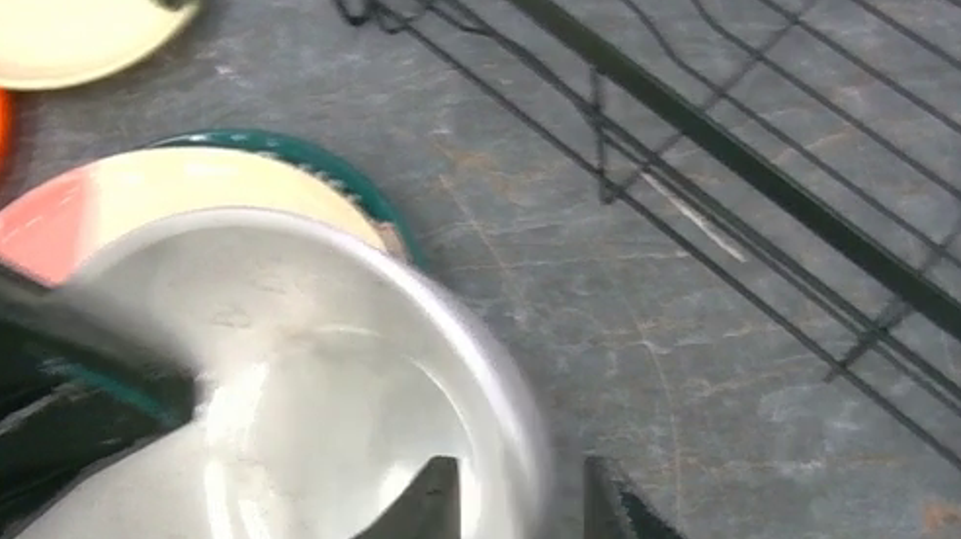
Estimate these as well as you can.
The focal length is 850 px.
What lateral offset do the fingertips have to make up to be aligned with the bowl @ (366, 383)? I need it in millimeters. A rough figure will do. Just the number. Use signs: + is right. -34
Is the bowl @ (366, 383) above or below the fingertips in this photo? above
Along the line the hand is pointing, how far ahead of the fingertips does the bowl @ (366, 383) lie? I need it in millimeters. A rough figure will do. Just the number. 32
